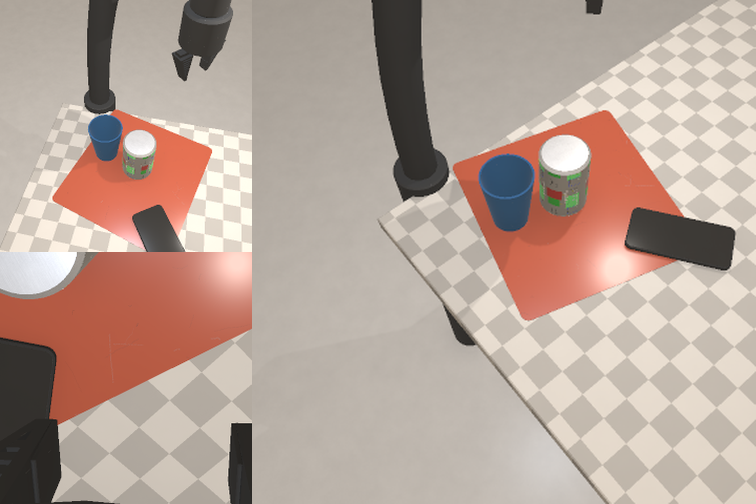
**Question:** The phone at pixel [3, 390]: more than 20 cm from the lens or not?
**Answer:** yes

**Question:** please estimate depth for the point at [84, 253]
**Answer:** Depth: 29.4 cm.

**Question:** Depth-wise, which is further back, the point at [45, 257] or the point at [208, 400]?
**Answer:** The point at [208, 400] lies farther out.

